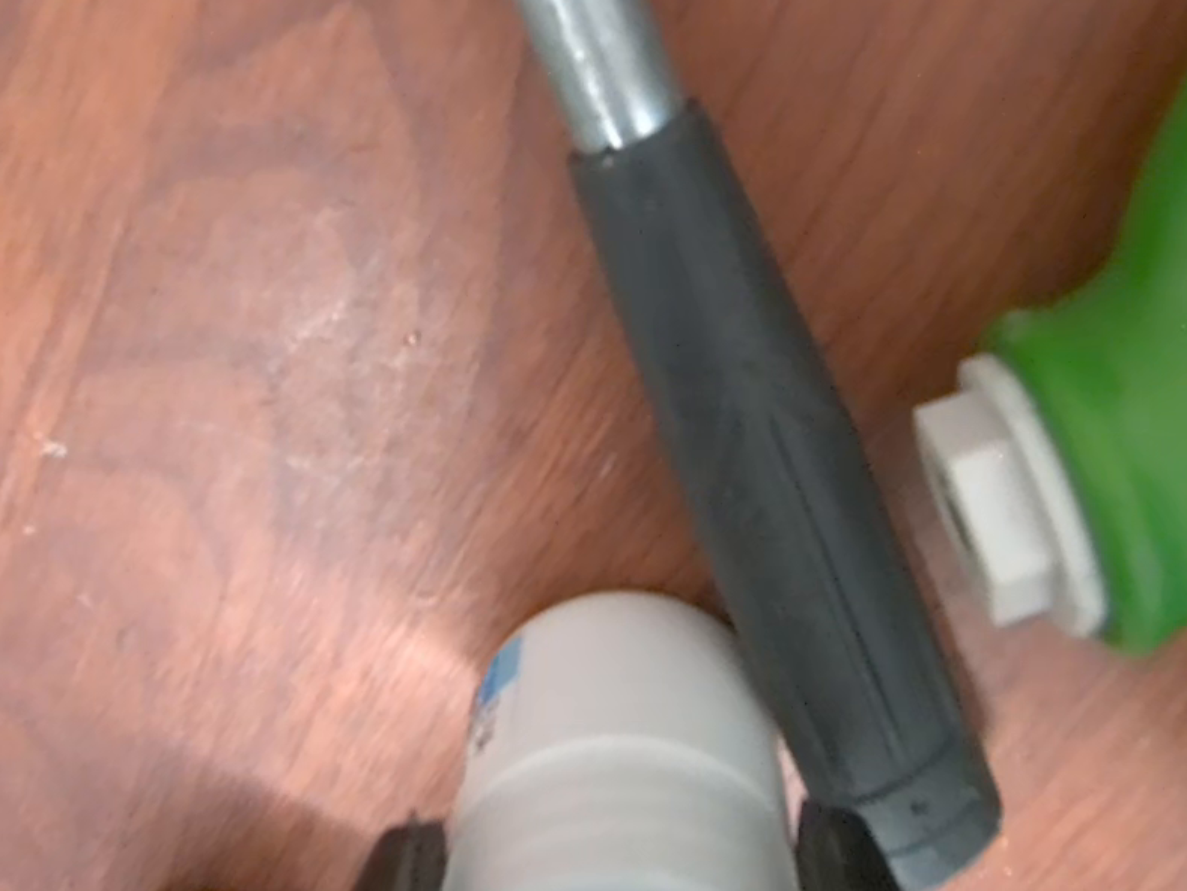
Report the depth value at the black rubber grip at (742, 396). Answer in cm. 8.9 centimetres
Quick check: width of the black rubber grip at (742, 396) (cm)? 1.7 centimetres
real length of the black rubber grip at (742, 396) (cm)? 7.8 centimetres
